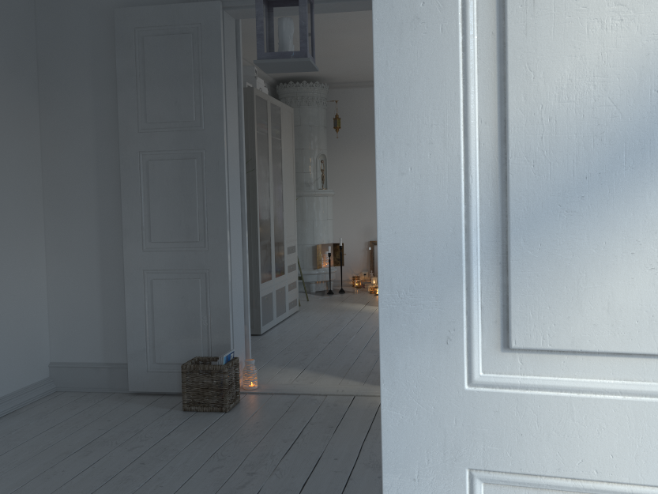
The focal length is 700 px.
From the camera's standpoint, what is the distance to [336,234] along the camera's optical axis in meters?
9.83

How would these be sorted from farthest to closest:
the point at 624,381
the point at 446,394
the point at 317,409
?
the point at 317,409 → the point at 446,394 → the point at 624,381

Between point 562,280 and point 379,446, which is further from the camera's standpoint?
point 379,446

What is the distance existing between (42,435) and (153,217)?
4.45 feet

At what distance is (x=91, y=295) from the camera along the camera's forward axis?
176 inches

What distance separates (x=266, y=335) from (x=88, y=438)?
9.01 feet

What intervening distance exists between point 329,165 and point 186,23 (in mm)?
5706

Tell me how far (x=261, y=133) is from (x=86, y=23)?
1888 mm

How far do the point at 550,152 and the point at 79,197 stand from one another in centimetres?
400

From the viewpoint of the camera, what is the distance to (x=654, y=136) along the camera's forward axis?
2.81 ft

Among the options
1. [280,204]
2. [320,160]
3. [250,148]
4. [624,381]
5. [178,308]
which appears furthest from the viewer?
[320,160]

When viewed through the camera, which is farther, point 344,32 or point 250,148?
point 344,32

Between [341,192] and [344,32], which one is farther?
[341,192]

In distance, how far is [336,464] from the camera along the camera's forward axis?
10.2 feet

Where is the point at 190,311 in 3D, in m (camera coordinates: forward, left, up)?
(4.25, 0.83, -0.39)

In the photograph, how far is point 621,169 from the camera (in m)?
0.87

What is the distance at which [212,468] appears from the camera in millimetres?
3099

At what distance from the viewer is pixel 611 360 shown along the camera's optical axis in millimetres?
897

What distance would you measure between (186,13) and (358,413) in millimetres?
2515

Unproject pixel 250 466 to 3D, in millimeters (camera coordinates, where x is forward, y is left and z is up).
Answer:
(3104, 343, -964)

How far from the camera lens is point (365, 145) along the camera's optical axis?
9675 millimetres

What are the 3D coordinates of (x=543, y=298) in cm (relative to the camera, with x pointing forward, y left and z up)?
(91, -28, -7)

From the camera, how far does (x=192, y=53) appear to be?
4.15m
